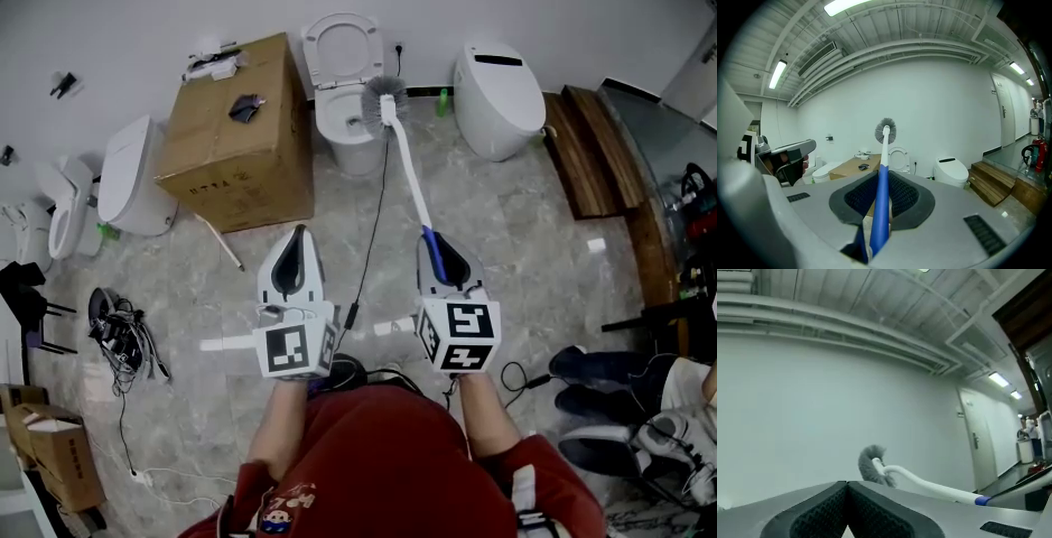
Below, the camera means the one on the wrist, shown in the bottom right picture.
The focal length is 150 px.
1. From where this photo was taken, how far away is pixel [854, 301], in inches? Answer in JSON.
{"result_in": 62.7}
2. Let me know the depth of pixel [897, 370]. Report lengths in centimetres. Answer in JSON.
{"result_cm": 225.4}
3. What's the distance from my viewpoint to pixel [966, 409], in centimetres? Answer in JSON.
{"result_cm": 308.6}
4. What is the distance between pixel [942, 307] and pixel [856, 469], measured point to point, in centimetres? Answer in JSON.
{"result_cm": 219.7}
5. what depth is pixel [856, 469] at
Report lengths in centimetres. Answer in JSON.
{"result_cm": 135.9}
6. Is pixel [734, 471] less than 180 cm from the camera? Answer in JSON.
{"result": true}
